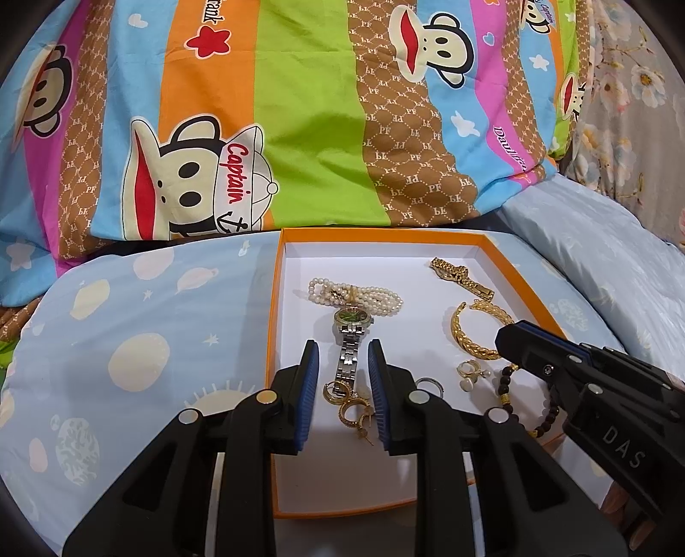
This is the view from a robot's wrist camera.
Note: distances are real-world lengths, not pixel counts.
Operator: Compute the norm of the vector from the spot at [305, 199] to the spot at [142, 411].
Robot: 11.5 inches.
Operator: Give me the depth of the silver watch.
Robot: 6.4 inches.
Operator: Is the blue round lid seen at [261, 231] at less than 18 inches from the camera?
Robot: Not in this picture.
Operator: Give a pixel on a bright striped cartoon-monkey blanket, and its distance along the optical axis in inches.
Robot: [299, 128], 11.6 inches
